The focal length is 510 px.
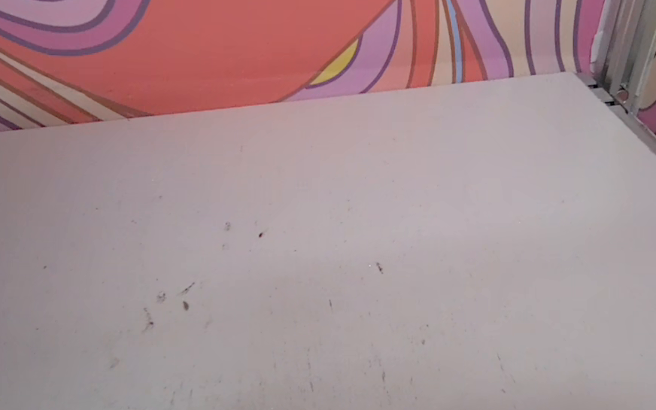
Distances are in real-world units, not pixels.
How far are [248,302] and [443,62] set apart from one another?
0.887 feet

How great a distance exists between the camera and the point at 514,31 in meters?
0.41

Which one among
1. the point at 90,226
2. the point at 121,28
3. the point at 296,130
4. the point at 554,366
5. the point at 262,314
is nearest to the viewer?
the point at 554,366

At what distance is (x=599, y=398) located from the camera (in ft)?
0.64

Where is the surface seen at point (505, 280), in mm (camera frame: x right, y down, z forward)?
(92, 36, 249)

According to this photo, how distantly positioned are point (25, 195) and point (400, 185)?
0.23 meters

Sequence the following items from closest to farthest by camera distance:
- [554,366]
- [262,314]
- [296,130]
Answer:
[554,366] → [262,314] → [296,130]

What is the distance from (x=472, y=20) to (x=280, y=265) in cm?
26.2

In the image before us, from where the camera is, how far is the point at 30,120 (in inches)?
17.68

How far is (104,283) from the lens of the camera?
282 mm

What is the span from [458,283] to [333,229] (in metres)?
0.08

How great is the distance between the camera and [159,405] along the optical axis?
0.734 feet

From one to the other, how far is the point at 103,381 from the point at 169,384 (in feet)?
0.10

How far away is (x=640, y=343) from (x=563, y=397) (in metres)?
0.05

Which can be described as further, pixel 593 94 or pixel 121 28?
pixel 121 28

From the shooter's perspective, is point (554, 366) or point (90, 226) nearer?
point (554, 366)

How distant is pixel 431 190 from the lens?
1.017 ft

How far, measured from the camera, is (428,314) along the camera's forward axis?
23.9 cm

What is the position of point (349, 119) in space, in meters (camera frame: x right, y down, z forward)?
(0.019, -0.060, 0.384)

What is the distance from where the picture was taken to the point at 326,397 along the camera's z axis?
0.703 ft

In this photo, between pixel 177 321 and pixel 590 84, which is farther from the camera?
pixel 590 84

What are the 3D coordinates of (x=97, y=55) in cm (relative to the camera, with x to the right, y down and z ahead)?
(-16.9, -10.5, 42.5)

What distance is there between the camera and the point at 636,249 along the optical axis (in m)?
0.25
